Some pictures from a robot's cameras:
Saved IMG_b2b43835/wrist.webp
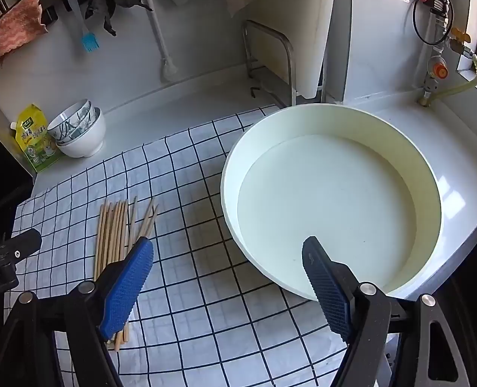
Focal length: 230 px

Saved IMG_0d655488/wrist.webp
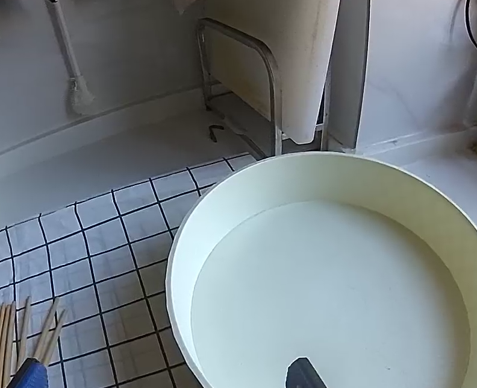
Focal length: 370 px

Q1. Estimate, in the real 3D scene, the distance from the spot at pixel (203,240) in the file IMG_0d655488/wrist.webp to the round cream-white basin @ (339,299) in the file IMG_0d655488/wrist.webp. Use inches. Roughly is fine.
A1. Approximately 5 inches.

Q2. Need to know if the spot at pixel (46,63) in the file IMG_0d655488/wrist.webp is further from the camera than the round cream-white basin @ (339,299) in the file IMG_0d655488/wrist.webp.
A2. Yes.

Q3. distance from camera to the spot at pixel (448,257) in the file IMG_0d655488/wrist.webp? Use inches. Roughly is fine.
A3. Approximately 13 inches.

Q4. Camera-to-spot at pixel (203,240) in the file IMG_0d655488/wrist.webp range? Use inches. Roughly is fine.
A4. Approximately 13 inches.

